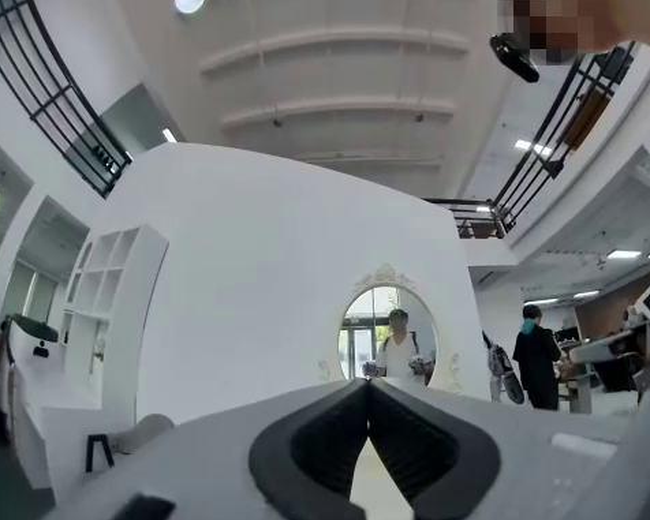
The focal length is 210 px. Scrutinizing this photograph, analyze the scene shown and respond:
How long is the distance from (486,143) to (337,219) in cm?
464.3

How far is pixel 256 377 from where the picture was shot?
34.78 inches

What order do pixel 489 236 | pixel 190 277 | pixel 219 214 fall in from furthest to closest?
pixel 489 236
pixel 219 214
pixel 190 277

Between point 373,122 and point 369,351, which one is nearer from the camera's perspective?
point 369,351

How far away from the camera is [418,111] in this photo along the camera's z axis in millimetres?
4011

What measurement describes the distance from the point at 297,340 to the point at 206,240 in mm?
927

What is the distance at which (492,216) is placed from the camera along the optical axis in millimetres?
2974

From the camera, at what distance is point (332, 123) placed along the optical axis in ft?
15.135

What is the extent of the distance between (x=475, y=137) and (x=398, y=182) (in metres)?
2.616

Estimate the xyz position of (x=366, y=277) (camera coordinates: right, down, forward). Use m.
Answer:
(0.199, 0.085, 0.976)

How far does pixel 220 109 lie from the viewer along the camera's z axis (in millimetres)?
4304

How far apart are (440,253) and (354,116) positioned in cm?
479.2

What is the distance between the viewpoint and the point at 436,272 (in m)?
0.957

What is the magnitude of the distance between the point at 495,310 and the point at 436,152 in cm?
443.0

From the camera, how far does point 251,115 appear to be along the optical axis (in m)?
4.459

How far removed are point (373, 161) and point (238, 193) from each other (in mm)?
4873

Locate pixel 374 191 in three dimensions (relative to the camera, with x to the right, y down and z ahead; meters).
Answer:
(0.314, -0.453, 1.293)

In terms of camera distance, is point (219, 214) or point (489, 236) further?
point (489, 236)

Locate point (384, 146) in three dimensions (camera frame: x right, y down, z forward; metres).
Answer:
(1.476, -3.070, 5.023)

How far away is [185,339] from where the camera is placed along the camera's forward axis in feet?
3.432

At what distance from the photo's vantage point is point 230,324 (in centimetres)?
103.3

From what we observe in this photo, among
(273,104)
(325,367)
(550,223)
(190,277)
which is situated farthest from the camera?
(273,104)

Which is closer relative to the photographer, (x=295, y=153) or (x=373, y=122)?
(x=373, y=122)
